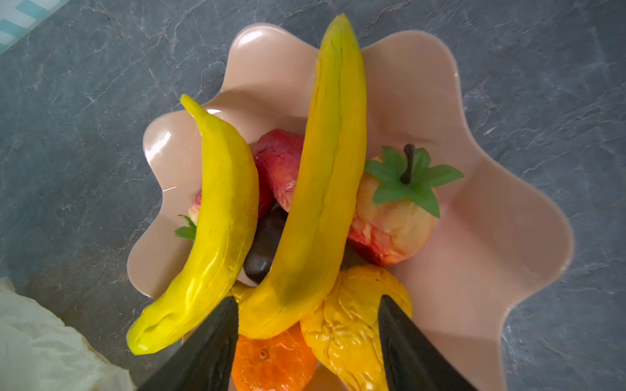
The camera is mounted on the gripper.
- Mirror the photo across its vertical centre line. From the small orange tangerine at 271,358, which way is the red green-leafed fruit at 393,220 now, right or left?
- left
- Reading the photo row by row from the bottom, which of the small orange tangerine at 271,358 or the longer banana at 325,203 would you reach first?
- the small orange tangerine
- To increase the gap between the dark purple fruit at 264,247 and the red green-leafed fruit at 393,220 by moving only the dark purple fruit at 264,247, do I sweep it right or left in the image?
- left
